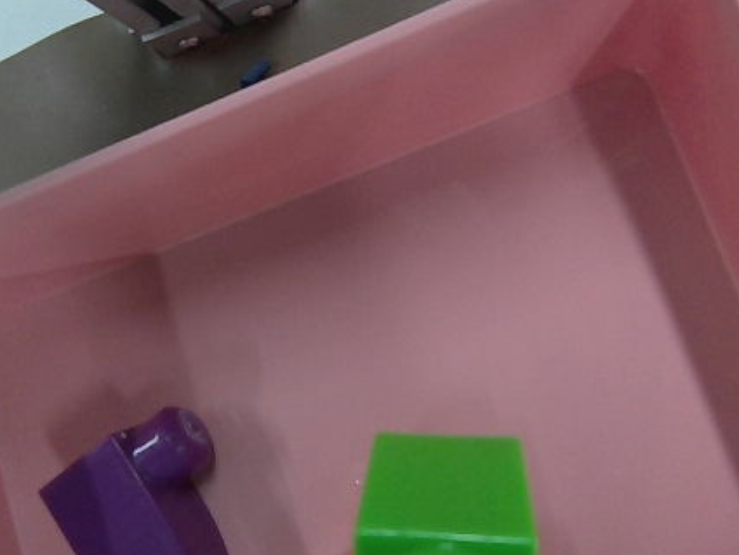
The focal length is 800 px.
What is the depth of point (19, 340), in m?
0.34
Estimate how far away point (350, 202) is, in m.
0.32
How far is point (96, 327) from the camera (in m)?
0.34
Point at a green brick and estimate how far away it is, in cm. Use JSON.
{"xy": [444, 519], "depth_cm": 13.8}
